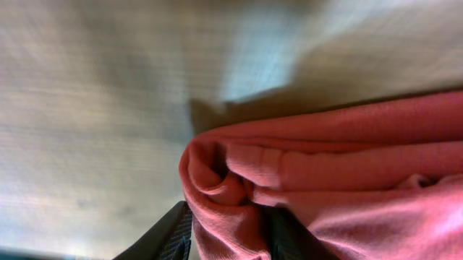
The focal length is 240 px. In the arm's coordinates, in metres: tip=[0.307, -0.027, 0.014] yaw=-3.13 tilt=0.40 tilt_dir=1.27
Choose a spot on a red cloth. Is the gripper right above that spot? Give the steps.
Red cloth: pixel (357, 165)
Spot straight below the gripper: (229, 213)
Offset right in the picture: about 0.040 m
Offset up in the picture: about 0.030 m
Picture right, in the arm's axes = (cos(yaw), sin(yaw)) = (cos(-3.13), sin(-3.13)) = (-1.000, -0.012)
Picture up, in the arm's axes = (-sin(yaw), cos(yaw)) = (0.012, -1.000)
Move = offset right * picture right + offset up * picture up = 0.040 * (-1.000, -0.012) + 0.030 * (0.012, -1.000) = (-0.040, -0.030) m
Goal = tip + move = (0.307, -0.027) + (-0.040, -0.030) = (0.267, -0.057) m
Length of the move = sqrt((-0.040)^2 + (-0.030)^2) = 0.050 m
Lined up (within 0.02 m)? 0.050 >= 0.02, so no
